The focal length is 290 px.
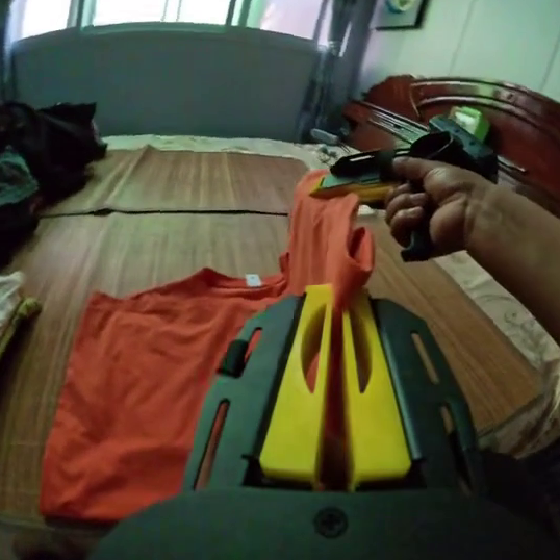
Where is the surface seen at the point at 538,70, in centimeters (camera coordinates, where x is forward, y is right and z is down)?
(87.5, 125.0, -112.3)

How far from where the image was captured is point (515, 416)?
1.655 ft

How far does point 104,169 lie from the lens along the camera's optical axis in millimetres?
1261

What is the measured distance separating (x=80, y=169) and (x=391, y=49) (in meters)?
2.63

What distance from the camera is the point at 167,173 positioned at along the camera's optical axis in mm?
1303

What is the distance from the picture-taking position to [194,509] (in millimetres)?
47

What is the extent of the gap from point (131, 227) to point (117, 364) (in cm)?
54.0

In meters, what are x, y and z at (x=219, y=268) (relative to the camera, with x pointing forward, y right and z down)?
(0.799, -0.167, -0.033)

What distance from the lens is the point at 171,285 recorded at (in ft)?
2.25

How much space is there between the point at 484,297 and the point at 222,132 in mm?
2678

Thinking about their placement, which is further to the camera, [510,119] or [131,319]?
[510,119]

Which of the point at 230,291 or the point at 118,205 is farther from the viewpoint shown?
the point at 118,205

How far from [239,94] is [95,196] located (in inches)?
82.23

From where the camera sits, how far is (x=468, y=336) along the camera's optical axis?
70.5cm

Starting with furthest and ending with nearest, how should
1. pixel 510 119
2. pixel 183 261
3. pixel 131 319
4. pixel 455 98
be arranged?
pixel 455 98 → pixel 510 119 → pixel 183 261 → pixel 131 319

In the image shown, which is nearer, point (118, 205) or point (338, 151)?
point (118, 205)

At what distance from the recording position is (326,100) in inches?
108.33

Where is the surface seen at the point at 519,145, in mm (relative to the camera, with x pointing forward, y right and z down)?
(1019, 1125, -684)

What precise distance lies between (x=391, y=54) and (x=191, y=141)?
193.8 centimetres

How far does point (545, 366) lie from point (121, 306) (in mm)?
1147

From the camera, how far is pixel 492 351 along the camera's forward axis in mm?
662

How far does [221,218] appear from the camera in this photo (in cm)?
102.1

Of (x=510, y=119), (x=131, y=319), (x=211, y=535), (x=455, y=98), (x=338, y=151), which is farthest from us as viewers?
(x=338, y=151)
